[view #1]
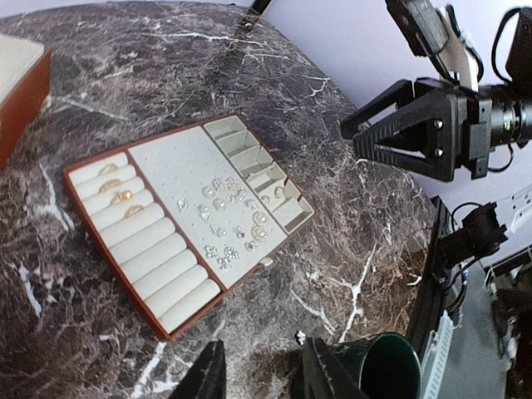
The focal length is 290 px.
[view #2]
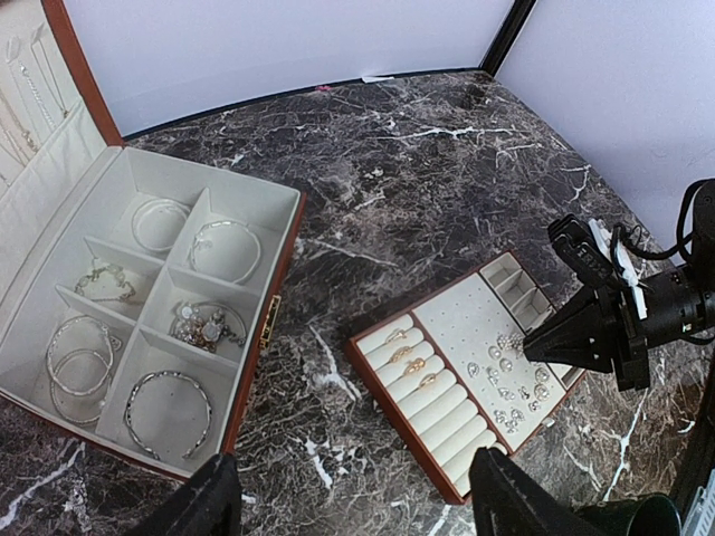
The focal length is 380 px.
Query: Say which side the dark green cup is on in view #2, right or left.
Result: right
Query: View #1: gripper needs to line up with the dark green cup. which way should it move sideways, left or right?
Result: right
